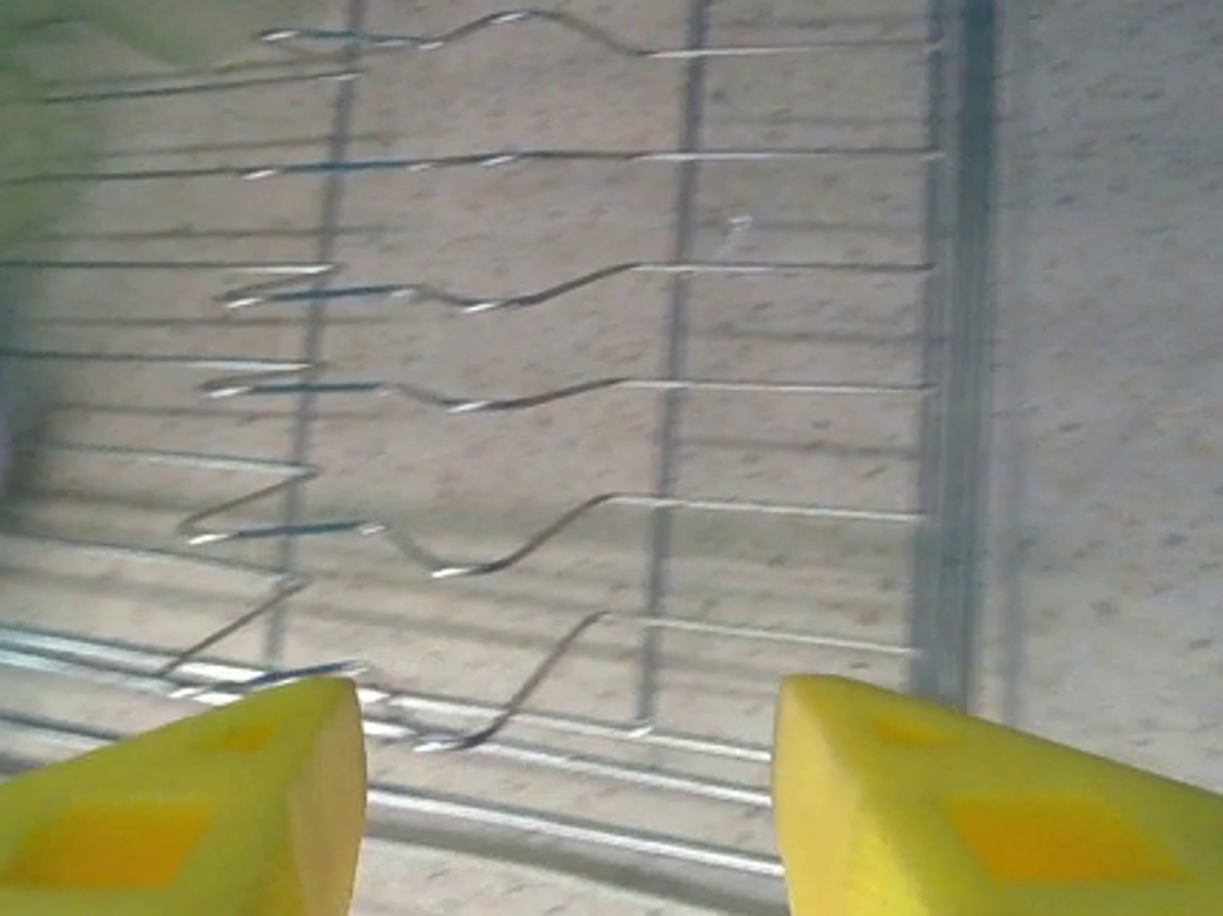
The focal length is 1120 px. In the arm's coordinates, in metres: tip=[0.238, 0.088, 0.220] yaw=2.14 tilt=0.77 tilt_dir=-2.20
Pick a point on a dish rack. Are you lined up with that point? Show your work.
Dish rack: at (499, 348)
Going straight down, the gripper lands at: (841, 638)
Offset right in the image: about -0.094 m
Offset up in the image: about 0.084 m
Image right, in the arm's axes = (cos(yaw), sin(yaw)) = (cos(2.14), sin(2.14)) = (-0.539, 0.842)
Image up, in the arm's axes = (-sin(yaw), cos(yaw)) = (-0.842, -0.539)
Move = offset right * image right + offset up * image up = -0.094 * (-0.539, 0.842) + 0.084 * (-0.842, -0.539) = (-0.020, -0.124) m
New position = tip + move = (0.238, 0.088) + (-0.020, -0.124) = (0.218, -0.036) m
Length of the move = sqrt((-0.020)^2 + (-0.124)^2) = 0.126 m
Lined up (within 0.02 m)? 0.126 >= 0.02, so no
